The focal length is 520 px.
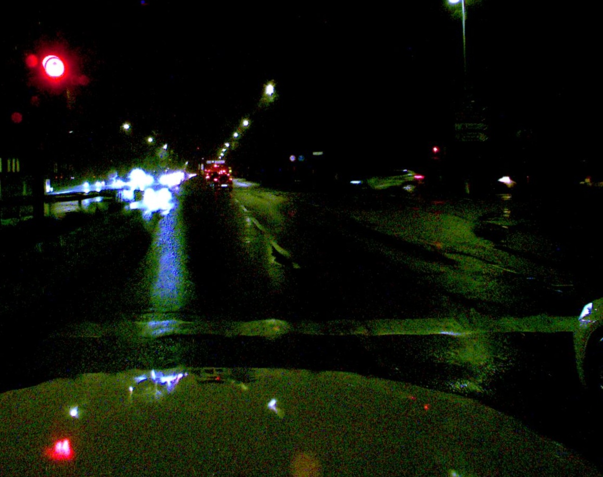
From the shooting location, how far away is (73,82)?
8.05 meters

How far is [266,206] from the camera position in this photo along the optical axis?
22251mm

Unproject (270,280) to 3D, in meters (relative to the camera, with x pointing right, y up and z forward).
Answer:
(-0.47, -0.59, 7.56)

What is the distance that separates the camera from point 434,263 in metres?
9.18

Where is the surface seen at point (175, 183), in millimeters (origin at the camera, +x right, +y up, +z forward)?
(-10247, 4294, 40945)

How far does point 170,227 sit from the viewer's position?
47.3ft

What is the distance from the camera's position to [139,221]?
45.9 ft

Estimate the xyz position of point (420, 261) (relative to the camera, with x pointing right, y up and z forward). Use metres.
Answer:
(1.94, -0.35, 9.32)

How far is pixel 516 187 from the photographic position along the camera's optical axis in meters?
30.0

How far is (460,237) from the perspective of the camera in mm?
12393

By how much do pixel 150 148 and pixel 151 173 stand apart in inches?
324

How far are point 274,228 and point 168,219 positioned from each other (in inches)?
170

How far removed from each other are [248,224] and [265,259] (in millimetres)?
6012

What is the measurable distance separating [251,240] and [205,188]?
30.7m

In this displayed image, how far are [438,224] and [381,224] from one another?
147 cm

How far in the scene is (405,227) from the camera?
14.4 m

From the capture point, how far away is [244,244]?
11.3 m

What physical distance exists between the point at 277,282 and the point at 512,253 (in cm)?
488
